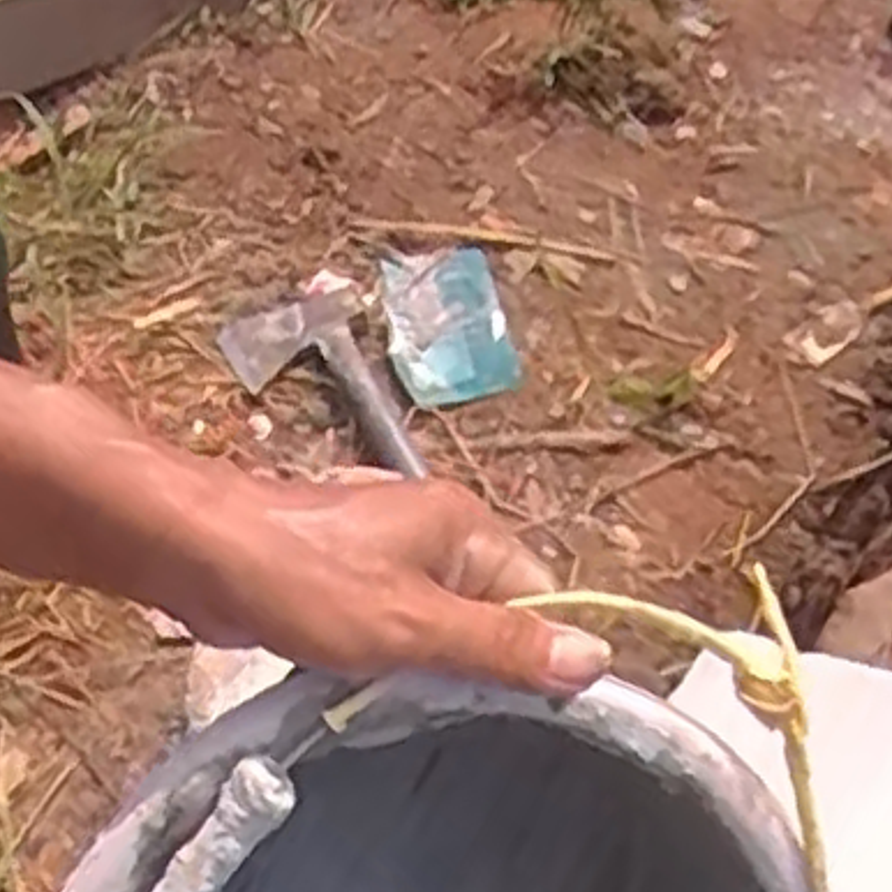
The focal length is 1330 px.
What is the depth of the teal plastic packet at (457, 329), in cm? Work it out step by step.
Edge pixels: (426, 254), (467, 404)
True size: about 10.2 cm
Size in pixels = sqrt((467 - 426)^2 + (404 - 254)^2) = 156 px
Depth = focal length * true size / size in pixels = 1330 * 10.2 / 156 = 87.0 cm
